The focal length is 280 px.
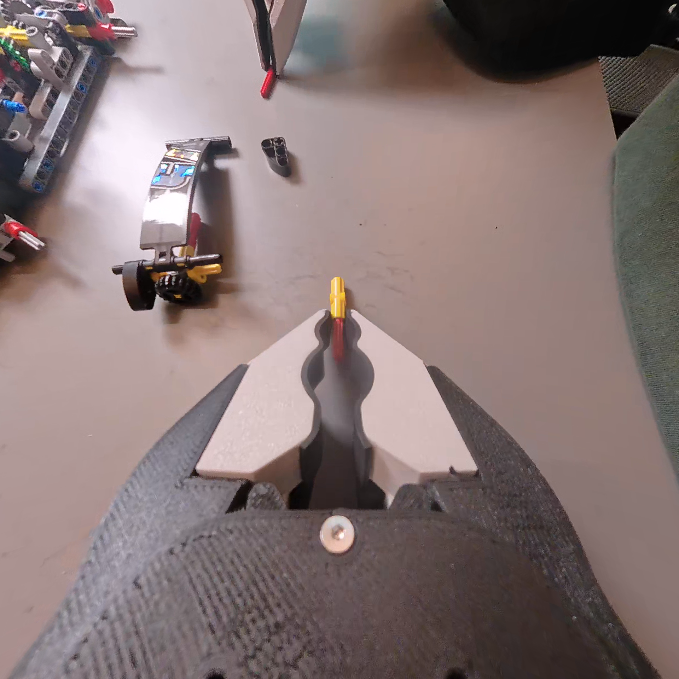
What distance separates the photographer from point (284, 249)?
0.551ft

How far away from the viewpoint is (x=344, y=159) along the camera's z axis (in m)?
0.184

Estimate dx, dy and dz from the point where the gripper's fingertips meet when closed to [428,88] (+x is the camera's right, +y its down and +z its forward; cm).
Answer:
(6.1, -15.9, 4.4)

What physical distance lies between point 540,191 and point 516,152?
31 millimetres

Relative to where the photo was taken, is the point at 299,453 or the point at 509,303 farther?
the point at 509,303

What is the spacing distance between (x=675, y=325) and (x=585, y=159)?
0.381 ft

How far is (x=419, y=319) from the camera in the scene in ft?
0.511

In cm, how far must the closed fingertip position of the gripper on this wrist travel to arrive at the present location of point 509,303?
9.4

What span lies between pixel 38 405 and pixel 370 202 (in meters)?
0.212

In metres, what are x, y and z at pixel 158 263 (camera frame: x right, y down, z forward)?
(-0.089, -0.037, 0.140)

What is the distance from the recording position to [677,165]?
0.461 feet

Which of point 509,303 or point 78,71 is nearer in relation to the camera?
point 509,303

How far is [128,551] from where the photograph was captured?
51mm

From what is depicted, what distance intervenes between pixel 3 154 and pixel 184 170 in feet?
0.383

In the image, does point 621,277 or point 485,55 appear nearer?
point 621,277

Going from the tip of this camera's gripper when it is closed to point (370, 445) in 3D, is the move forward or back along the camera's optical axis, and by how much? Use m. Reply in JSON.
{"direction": "back", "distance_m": 0.083}

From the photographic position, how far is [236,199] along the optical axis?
0.582 feet

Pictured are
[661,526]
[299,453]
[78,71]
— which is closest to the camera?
[299,453]

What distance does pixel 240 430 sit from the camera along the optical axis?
7.3 cm

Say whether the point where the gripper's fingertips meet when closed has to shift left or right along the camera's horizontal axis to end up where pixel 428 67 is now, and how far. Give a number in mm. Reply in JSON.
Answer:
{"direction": "right", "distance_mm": 63}

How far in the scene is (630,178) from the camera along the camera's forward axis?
0.531 feet

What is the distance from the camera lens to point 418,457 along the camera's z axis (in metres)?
0.067

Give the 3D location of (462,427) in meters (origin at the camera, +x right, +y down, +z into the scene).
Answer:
(0.032, 0.023, 0.075)

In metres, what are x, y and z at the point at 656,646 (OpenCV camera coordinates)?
(0.130, 0.126, 0.117)

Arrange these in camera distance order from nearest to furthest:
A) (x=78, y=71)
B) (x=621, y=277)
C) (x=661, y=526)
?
(x=661, y=526) → (x=621, y=277) → (x=78, y=71)

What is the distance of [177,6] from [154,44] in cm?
4.3

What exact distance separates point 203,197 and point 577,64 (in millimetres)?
273
